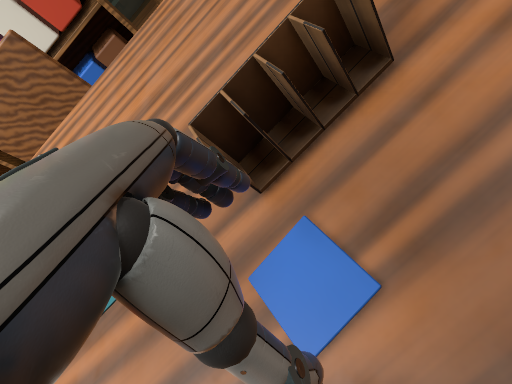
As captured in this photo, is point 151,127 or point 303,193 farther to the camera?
point 303,193

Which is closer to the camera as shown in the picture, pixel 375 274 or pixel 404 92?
pixel 375 274

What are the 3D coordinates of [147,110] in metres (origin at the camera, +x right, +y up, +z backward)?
(-0.173, 0.130, -0.510)

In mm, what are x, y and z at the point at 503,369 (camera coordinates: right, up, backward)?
(120, -86, -156)

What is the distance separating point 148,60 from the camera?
0.60 metres

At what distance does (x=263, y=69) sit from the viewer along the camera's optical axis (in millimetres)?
274

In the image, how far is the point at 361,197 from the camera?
9.30 inches

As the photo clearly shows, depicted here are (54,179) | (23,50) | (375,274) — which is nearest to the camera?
(54,179)

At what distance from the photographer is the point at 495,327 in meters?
0.16

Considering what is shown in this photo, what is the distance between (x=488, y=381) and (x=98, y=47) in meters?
2.43

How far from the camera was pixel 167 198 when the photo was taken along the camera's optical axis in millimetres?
176

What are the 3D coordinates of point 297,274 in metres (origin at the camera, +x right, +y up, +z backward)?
(0.031, -0.061, -0.236)

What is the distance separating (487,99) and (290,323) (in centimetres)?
20.2

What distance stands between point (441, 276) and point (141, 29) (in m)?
0.75

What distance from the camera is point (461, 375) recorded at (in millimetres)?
163

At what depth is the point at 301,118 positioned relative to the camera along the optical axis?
0.30 m

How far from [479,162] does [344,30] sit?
0.541 feet

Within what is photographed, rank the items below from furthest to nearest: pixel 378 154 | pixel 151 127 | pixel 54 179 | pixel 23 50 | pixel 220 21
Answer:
1. pixel 23 50
2. pixel 220 21
3. pixel 378 154
4. pixel 151 127
5. pixel 54 179

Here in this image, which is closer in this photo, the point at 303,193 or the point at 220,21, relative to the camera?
the point at 303,193

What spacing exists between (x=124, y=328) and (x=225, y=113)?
238 millimetres

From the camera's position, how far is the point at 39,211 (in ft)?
0.20

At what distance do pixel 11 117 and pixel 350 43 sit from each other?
128.8 centimetres

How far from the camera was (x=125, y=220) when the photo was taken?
0.255 ft
